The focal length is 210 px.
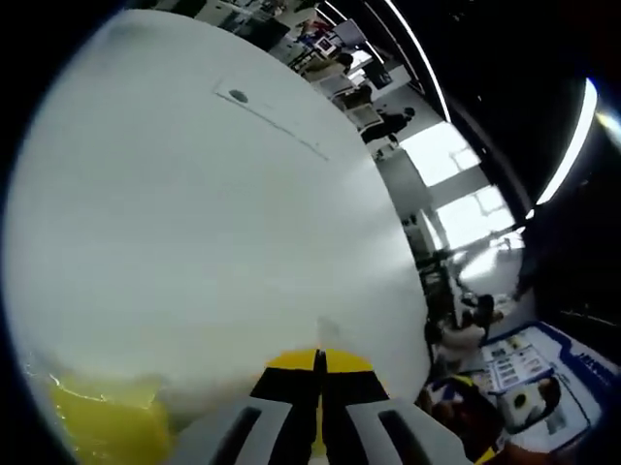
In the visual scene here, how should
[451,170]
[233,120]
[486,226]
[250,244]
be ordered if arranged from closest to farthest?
[250,244]
[233,120]
[486,226]
[451,170]

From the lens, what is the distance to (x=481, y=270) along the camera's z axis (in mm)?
3109

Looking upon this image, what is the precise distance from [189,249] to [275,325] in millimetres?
98

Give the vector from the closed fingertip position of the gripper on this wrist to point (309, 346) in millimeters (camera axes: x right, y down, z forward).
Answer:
(-10, 44, 69)

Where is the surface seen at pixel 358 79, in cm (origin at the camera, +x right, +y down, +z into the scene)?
(58.1, -272.4, 232.3)

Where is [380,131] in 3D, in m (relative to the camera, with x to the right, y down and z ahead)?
(0.950, -1.955, 2.770)

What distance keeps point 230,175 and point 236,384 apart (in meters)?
0.195

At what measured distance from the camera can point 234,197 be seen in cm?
18.7

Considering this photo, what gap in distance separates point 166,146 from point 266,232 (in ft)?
0.463

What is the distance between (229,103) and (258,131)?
70 millimetres

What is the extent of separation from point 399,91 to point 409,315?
6638 millimetres

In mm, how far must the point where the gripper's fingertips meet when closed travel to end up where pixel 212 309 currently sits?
80

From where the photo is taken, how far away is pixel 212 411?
9.7 cm

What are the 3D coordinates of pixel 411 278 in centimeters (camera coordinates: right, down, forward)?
(27.7, 7.7, 58.4)

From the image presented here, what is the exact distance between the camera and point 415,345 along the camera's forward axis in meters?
0.433

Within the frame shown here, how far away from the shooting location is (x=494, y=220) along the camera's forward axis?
307.9 centimetres

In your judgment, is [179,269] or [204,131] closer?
[179,269]

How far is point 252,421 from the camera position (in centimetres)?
4.8

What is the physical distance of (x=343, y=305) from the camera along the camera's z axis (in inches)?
10.43

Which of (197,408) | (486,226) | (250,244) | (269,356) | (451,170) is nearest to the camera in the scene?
(197,408)

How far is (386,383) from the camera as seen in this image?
0.906ft

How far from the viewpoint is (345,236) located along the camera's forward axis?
0.338m

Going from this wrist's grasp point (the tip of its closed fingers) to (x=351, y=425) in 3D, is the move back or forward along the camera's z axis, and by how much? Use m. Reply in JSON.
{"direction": "back", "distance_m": 0.078}

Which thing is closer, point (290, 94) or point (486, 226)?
point (290, 94)

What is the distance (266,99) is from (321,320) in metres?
0.402

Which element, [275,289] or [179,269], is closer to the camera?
[179,269]

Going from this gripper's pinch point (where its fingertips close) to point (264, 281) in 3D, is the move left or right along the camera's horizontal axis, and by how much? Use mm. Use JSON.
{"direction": "left", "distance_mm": 50}
